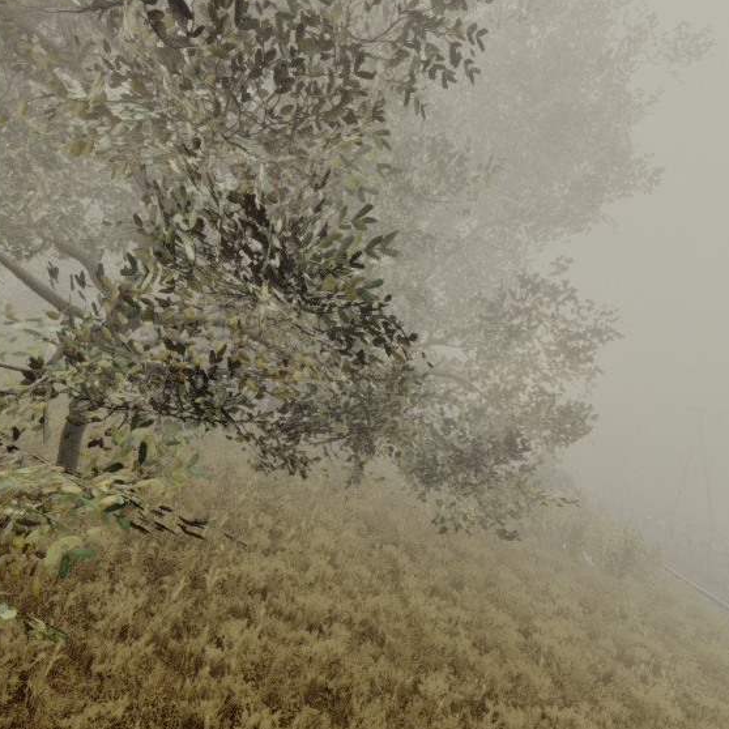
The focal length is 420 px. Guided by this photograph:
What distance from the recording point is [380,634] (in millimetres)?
6893

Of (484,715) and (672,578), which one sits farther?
(672,578)

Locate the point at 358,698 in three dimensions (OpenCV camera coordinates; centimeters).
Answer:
(-7, 397, 500)

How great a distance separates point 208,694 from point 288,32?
260 inches

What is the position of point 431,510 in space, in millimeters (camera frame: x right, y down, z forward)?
(1708, 3705, 10668)

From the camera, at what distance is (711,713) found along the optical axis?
733 centimetres

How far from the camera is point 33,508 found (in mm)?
3217

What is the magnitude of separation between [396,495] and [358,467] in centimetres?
622

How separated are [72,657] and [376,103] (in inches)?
266

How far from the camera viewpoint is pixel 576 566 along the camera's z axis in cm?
1344

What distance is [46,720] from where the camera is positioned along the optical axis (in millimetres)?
3632

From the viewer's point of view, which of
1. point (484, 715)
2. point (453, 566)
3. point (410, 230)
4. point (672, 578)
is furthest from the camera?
point (672, 578)

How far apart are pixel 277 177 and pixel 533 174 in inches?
385

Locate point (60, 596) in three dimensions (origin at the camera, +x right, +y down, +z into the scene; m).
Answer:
(-3.53, 2.69, 4.85)

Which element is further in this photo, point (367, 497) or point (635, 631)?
point (367, 497)

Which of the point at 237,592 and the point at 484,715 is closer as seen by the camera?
the point at 484,715

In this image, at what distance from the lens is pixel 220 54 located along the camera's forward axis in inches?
118

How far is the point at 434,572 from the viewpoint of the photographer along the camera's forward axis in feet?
31.4

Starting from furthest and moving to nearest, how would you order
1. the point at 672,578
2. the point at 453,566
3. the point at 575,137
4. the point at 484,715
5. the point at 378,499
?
the point at 672,578
the point at 378,499
the point at 575,137
the point at 453,566
the point at 484,715

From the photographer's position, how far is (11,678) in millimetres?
3825

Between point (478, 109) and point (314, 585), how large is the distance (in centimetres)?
1449

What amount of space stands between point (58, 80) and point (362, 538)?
10.0 metres

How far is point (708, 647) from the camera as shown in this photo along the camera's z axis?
977cm
